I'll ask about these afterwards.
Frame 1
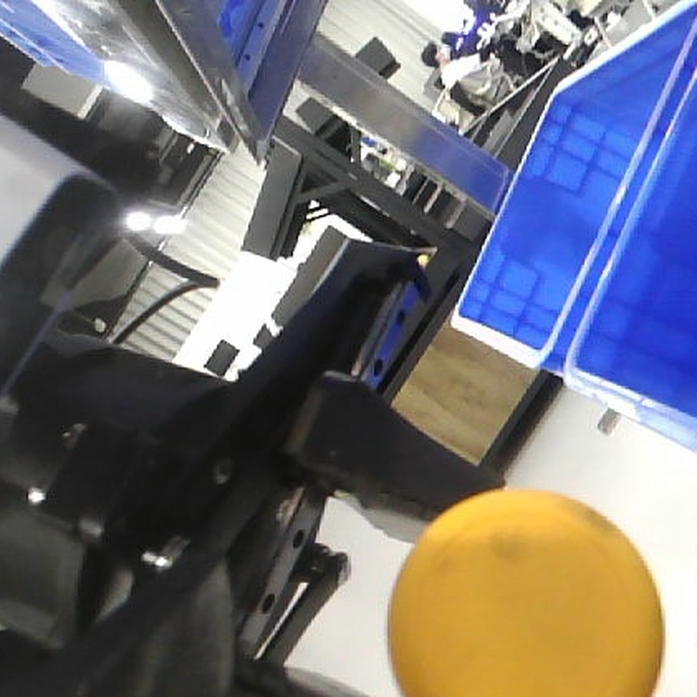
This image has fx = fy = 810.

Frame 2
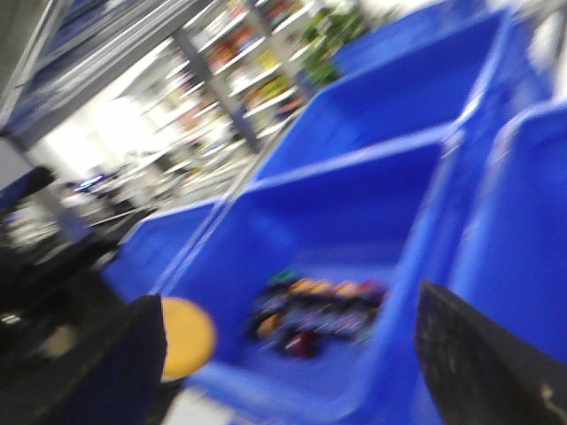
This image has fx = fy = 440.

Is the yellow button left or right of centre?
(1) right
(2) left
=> 2
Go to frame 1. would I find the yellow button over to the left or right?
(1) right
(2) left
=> 1
